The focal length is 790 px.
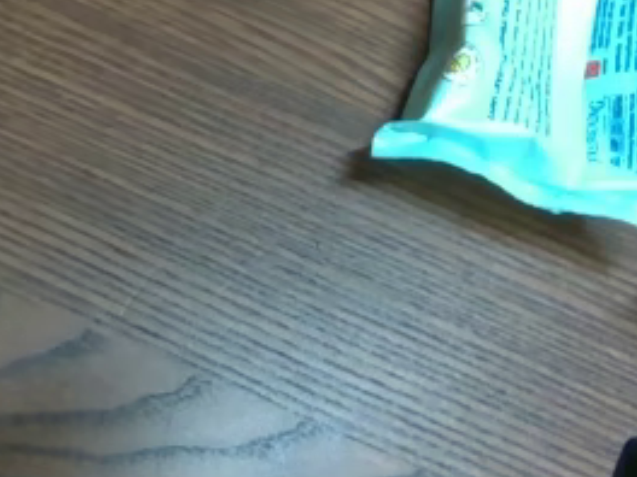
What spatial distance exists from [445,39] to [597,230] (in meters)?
0.073

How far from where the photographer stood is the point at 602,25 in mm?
240

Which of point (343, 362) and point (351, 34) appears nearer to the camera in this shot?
point (343, 362)

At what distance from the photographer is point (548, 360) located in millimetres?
233

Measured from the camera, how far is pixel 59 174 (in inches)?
8.35

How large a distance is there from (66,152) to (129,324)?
0.053m

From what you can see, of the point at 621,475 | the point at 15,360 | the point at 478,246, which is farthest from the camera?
the point at 478,246

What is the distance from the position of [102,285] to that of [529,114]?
124 millimetres

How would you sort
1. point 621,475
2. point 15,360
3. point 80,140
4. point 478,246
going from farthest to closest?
point 478,246 → point 80,140 → point 15,360 → point 621,475

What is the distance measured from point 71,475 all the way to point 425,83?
14.4 cm

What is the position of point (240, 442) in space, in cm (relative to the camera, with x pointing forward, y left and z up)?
(20.4, 2.1, -5.3)

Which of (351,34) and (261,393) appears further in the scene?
(351,34)

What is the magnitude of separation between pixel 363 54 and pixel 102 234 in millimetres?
100

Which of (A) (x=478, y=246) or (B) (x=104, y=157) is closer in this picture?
(B) (x=104, y=157)

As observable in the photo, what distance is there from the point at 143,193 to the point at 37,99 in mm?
42

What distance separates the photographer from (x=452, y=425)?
220mm

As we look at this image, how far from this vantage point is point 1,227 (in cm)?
20.4

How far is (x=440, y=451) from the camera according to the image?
21.7cm

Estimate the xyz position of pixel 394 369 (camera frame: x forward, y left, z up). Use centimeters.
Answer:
(22.1, -1.9, -3.6)

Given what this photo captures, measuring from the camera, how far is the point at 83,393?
0.647 ft

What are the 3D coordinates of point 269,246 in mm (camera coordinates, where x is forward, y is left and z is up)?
(222, 15, -2)

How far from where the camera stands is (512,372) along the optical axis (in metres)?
0.229

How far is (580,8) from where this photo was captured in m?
0.241
